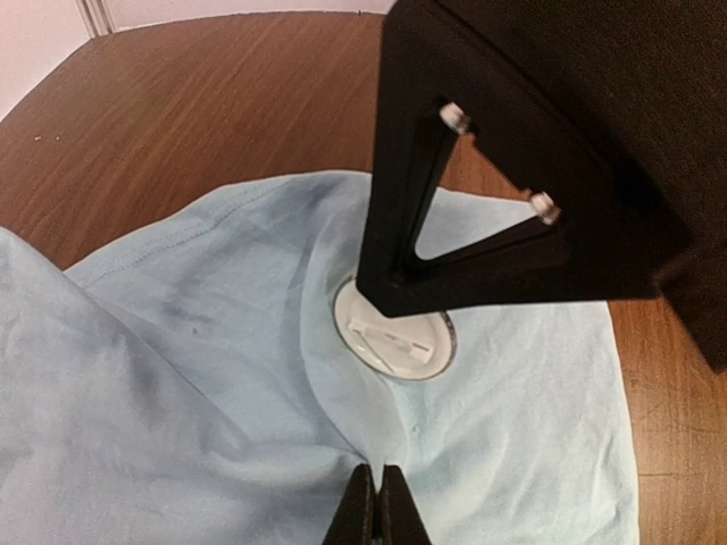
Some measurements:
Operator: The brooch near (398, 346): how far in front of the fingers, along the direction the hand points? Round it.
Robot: 4 cm
